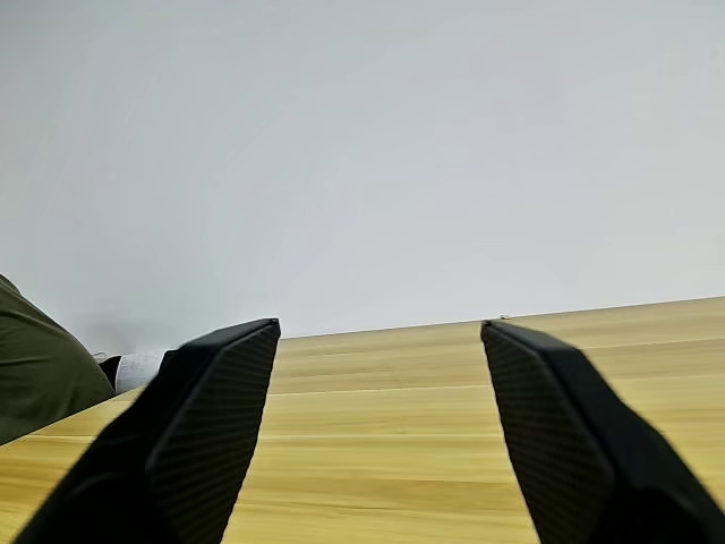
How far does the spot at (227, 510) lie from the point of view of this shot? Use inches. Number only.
2.8
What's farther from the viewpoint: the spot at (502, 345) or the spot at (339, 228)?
spot at (339, 228)
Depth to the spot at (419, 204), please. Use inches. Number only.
27.2
